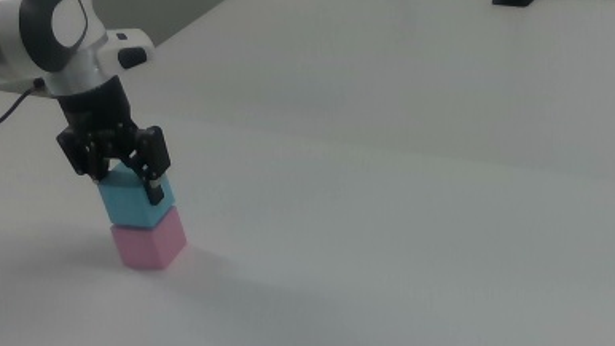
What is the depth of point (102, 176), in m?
1.225
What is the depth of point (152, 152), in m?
1.155
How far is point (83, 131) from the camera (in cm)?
113.7
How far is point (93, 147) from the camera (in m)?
1.175
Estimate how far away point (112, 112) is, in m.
1.135
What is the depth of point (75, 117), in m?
1.127
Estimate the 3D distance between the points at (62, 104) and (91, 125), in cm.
4.0
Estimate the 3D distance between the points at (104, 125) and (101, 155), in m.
0.068
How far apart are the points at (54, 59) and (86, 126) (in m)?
0.151
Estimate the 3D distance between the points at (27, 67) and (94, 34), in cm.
12.4
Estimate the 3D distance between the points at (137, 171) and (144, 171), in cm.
0.8
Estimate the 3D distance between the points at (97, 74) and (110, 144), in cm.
9.7
